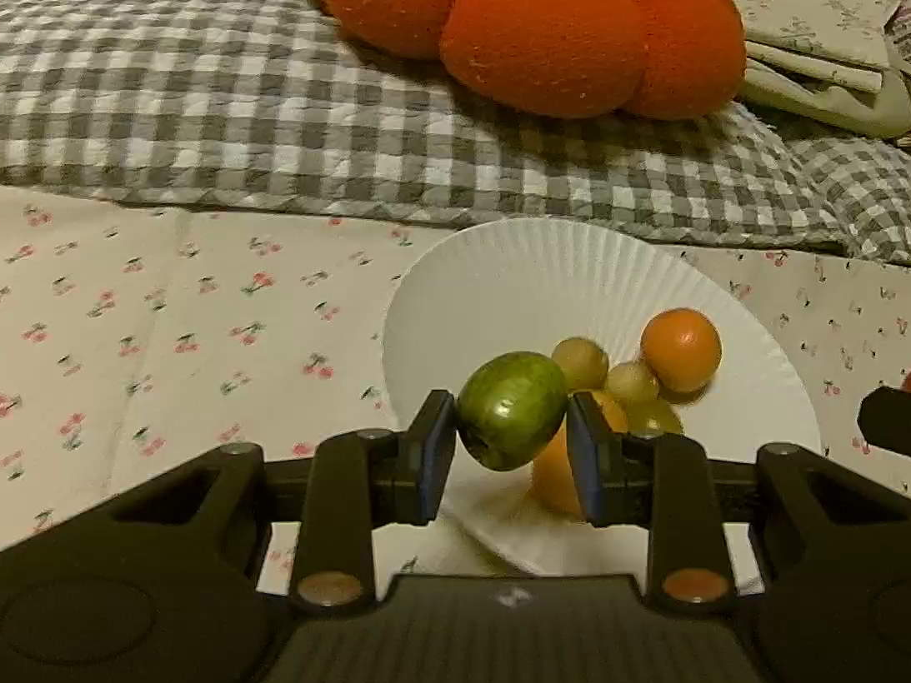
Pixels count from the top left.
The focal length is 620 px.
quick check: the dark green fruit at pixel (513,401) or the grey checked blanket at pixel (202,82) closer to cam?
The dark green fruit

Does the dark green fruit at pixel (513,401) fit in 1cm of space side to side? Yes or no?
No

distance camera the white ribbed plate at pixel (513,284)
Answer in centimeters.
31.1cm

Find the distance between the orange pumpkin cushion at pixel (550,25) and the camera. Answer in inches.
13.7in

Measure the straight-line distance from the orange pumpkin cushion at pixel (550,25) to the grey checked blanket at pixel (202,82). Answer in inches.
8.5in

